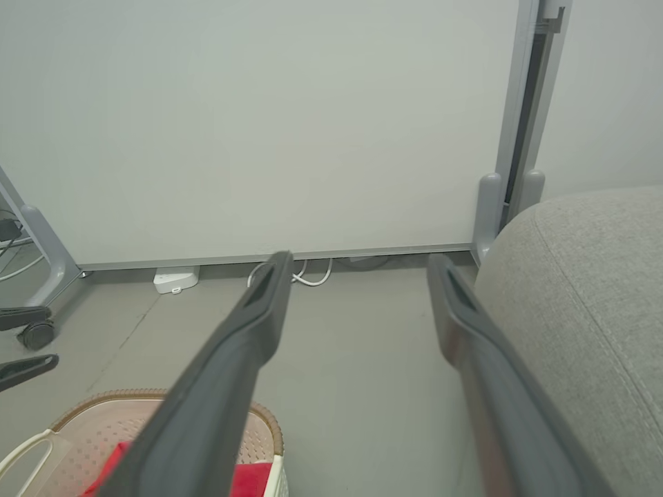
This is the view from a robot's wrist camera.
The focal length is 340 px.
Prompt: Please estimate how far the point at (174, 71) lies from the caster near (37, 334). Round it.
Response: around 62cm

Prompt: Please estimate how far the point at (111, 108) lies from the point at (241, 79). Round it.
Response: around 24cm

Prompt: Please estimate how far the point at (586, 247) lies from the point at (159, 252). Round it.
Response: around 81cm

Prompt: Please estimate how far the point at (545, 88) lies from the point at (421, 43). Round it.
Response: around 22cm

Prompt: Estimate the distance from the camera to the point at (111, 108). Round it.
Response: around 61cm

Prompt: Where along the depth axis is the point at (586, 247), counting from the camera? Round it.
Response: around 26cm

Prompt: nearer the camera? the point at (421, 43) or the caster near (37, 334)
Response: the point at (421, 43)

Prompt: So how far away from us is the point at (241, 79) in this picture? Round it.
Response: around 56cm

